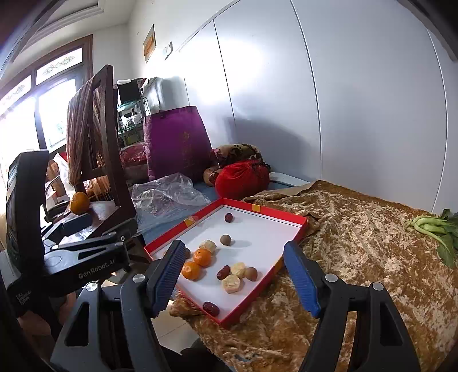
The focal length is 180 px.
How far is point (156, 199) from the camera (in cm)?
52.9
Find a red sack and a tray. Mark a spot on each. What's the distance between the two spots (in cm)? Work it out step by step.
Red sack: pixel (242, 178), depth ≈ 50.4 cm
Tray: pixel (260, 231), depth ≈ 37.5 cm
Difference across the image ≈ 13.1 cm
Depth difference = 50.4 - 37.5 = 12.9 cm
Straight-line distance = √(difference across the image² + depth difference²) = √(13.1² + 12.9²) = 18.4 cm
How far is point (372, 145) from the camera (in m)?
0.338
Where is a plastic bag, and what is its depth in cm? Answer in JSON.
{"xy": [169, 198], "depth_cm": 52.5}
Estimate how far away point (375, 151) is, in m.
0.338
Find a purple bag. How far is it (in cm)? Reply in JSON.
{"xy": [177, 142], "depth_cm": 59.3}
